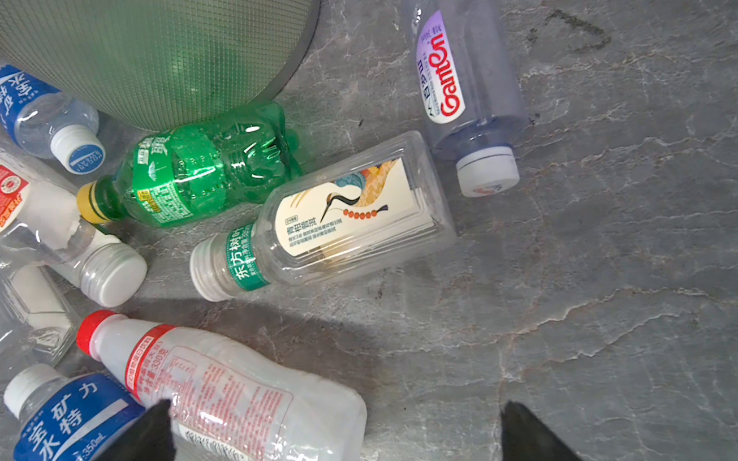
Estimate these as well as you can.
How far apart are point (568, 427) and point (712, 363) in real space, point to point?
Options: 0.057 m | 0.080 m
0.080 m
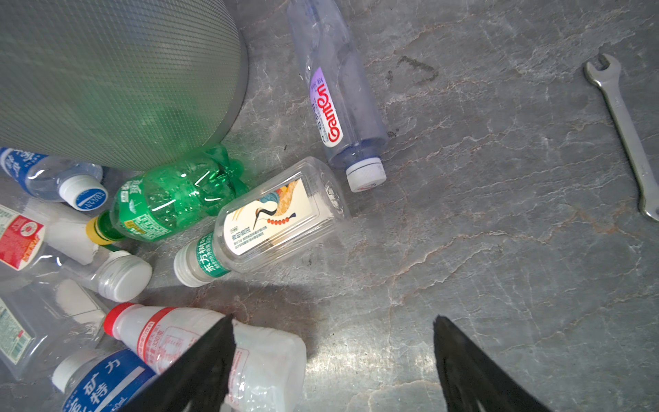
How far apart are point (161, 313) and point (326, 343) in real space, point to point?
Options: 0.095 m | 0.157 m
0.157 m
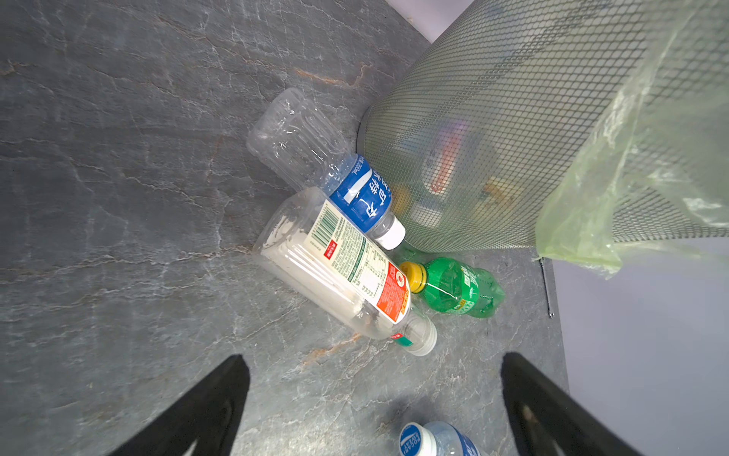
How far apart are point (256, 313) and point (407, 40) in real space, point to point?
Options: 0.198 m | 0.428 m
0.428 m
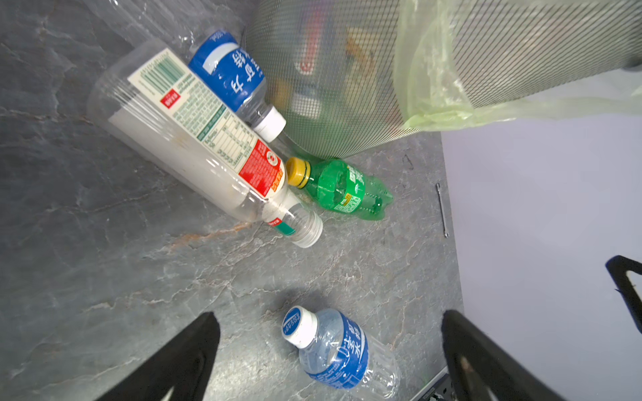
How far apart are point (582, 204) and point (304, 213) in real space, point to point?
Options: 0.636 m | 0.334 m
0.636 m
